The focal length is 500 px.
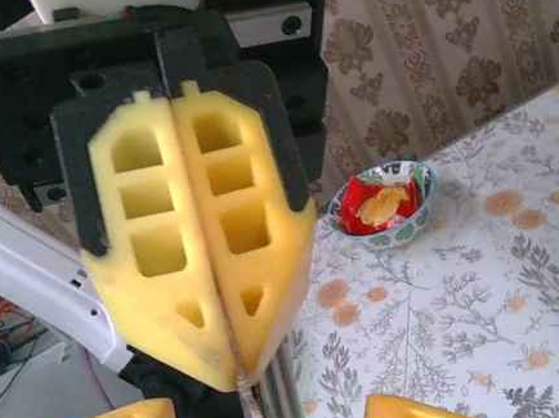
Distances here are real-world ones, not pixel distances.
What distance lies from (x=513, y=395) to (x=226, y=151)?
0.355 metres

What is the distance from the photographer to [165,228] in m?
0.104

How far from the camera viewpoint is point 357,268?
22.25 inches

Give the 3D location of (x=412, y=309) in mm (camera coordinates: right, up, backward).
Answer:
(127, -96, -482)

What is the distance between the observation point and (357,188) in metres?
0.591

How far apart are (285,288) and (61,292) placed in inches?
12.77

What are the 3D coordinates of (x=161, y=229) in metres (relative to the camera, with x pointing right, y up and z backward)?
(-0.024, -0.004, -0.104)

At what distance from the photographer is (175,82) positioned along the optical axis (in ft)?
0.382

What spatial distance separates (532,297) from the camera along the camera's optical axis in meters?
0.429

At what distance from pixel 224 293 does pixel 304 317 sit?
456 millimetres

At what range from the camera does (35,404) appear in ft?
2.190

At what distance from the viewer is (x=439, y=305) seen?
0.470m

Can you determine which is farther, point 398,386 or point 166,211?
point 398,386

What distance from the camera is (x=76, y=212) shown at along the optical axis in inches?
4.04

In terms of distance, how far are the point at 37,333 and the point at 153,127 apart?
2.681 feet

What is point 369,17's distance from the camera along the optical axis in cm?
64.7

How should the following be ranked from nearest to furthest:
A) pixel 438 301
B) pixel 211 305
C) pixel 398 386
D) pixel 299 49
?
1. pixel 211 305
2. pixel 299 49
3. pixel 398 386
4. pixel 438 301

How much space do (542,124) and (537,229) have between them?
7.06 inches

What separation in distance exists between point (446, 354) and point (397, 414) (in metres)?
0.380

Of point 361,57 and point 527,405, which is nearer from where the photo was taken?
point 527,405

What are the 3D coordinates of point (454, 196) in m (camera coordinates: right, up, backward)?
(0.199, 0.014, -0.580)

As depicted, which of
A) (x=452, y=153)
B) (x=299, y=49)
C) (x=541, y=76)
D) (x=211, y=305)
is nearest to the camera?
(x=211, y=305)

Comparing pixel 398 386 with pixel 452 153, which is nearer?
pixel 398 386
